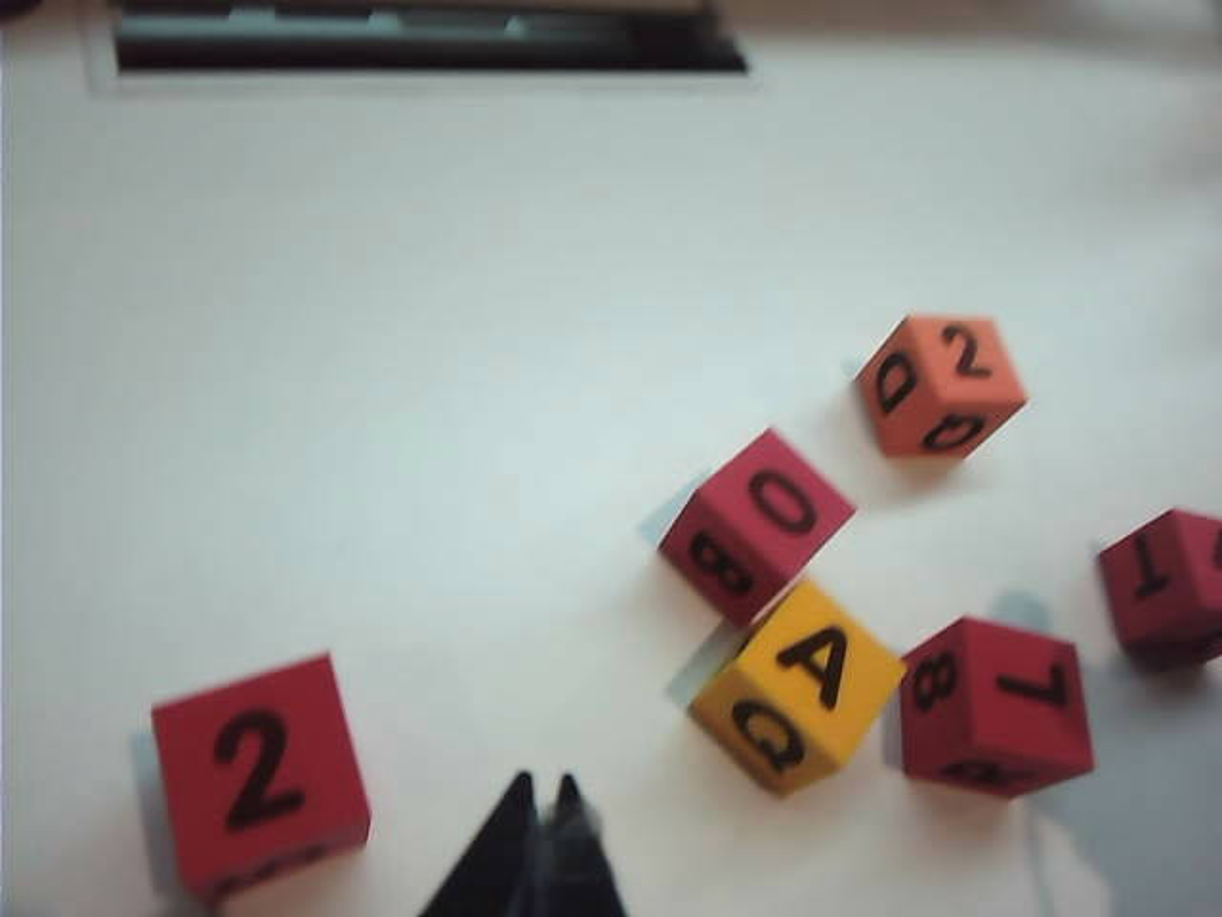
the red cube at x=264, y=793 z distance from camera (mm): 246
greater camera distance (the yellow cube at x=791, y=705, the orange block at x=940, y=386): orange block
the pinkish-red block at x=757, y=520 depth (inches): 13
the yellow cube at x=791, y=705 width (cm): 7
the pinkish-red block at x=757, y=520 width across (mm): 70
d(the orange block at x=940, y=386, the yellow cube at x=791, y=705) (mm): 182
